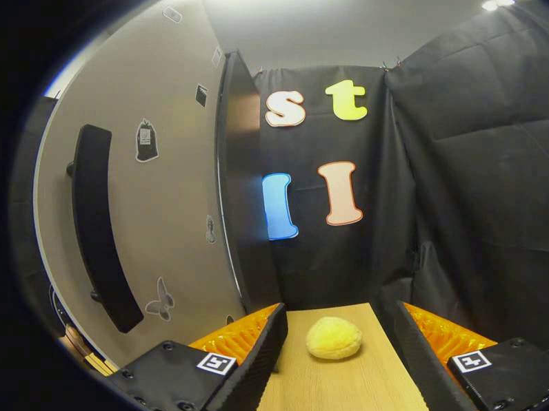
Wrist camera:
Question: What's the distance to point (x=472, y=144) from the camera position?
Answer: Point (x=472, y=144) sits about 43.1 centimetres away.

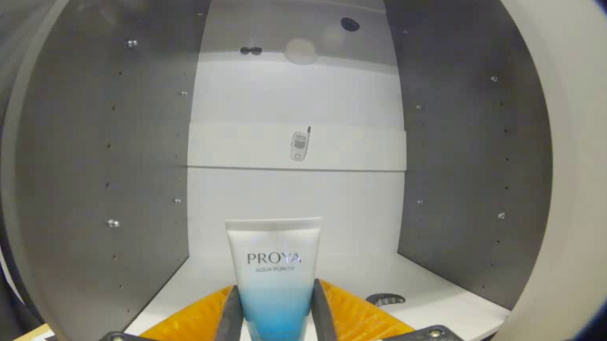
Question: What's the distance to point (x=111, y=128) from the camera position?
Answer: Point (x=111, y=128) sits about 16.2 centimetres away.

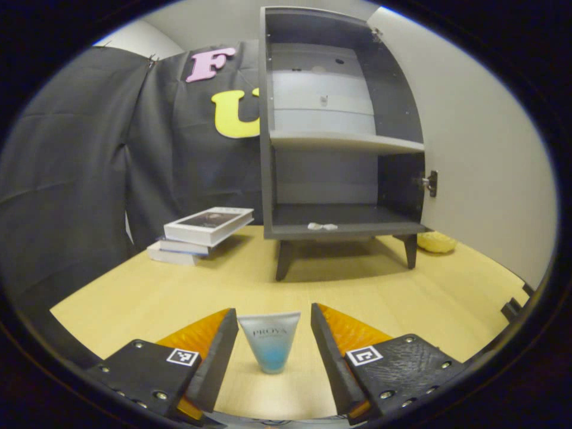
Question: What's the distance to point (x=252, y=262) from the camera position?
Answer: Point (x=252, y=262) sits about 53.1 centimetres away.

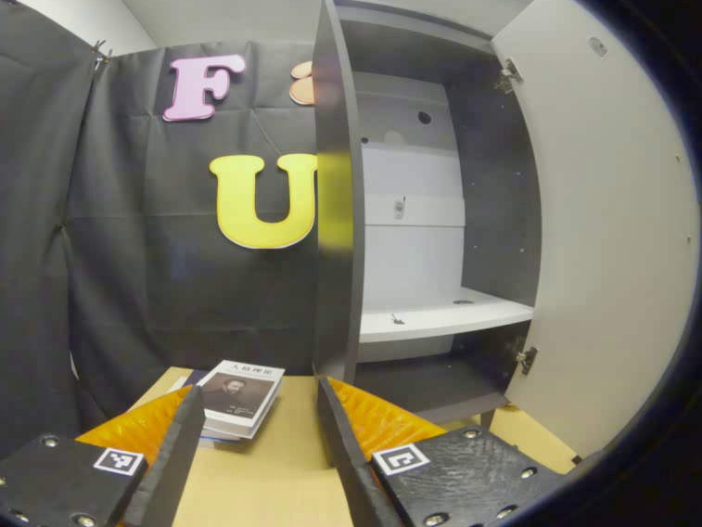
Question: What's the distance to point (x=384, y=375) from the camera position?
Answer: Point (x=384, y=375) sits about 65.5 centimetres away.

